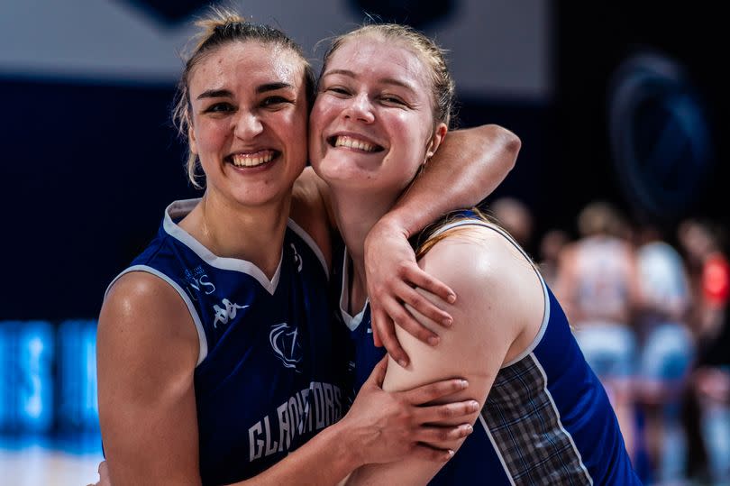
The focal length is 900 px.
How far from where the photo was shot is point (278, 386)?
6.57 feet

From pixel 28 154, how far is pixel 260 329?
5.28m

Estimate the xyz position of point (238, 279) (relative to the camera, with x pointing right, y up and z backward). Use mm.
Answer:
(-285, -81, -2020)

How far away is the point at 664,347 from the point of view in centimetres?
609

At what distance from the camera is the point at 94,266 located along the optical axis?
682cm

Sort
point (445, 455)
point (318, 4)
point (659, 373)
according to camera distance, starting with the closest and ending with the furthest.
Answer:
point (445, 455)
point (659, 373)
point (318, 4)

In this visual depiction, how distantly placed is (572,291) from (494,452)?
440 centimetres

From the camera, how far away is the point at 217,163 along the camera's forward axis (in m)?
2.04

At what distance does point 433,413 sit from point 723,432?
690cm

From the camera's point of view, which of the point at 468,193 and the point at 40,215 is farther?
the point at 40,215

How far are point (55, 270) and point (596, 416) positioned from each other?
18.2 feet

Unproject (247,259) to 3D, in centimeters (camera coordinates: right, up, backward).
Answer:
(-27, -4, -209)

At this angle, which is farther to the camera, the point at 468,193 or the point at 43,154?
the point at 43,154

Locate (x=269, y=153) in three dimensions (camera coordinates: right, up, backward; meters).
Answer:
(-0.22, 0.20, -2.05)

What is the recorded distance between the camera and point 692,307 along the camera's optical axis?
667cm

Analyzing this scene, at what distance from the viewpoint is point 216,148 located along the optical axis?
2031mm

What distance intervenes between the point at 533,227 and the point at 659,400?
9.08 ft

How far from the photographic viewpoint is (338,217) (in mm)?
2191

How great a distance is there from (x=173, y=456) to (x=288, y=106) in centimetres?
81

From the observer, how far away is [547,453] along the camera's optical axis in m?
1.85

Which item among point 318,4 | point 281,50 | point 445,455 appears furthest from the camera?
point 318,4

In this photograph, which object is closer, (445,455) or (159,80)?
(445,455)

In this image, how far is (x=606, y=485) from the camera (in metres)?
1.92
